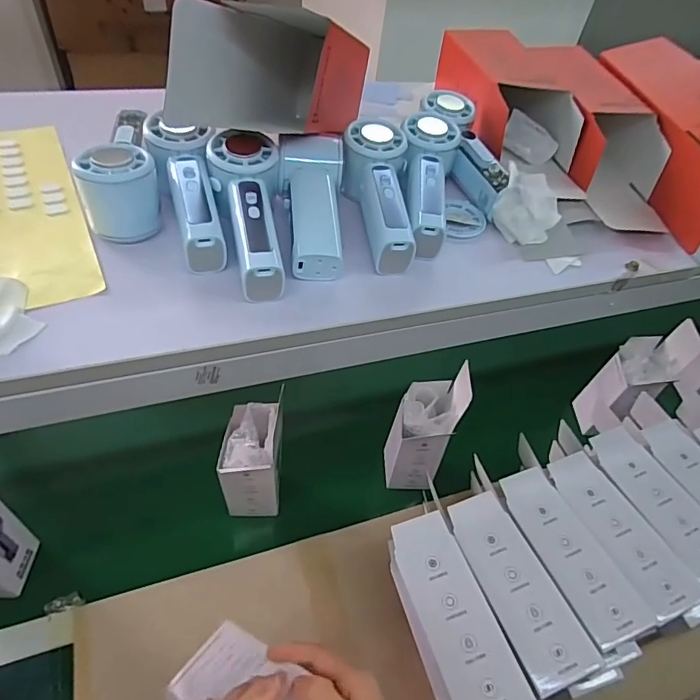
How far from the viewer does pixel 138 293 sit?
1.252 feet

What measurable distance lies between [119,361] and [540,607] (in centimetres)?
46.1

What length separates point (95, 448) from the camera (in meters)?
0.919

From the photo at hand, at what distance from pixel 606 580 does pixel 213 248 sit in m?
0.517

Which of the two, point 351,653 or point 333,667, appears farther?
point 351,653

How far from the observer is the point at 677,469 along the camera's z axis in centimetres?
63.3

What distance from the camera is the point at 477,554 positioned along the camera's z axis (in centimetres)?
54.2

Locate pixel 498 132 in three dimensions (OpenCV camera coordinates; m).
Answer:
(0.148, -0.216, 0.498)

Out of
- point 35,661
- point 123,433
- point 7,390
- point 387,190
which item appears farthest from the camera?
point 123,433

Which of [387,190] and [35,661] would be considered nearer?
[387,190]

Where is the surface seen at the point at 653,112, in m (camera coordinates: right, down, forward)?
(0.307, -0.241, 0.506)

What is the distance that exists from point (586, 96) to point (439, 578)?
0.514m

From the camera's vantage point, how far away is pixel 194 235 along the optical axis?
372 mm

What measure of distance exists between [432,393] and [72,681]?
0.566 m

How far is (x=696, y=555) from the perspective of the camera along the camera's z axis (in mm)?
554

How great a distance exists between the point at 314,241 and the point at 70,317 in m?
0.187

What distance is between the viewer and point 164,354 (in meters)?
0.348

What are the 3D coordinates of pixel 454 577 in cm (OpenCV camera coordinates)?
(10.9, 23.7, 51.8)

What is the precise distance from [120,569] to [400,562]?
503 mm

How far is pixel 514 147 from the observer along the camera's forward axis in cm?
53.2

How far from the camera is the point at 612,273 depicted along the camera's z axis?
462 millimetres

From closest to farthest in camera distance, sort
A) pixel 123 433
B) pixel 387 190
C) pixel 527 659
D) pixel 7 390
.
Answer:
pixel 7 390
pixel 387 190
pixel 527 659
pixel 123 433

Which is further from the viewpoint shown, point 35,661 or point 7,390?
point 35,661
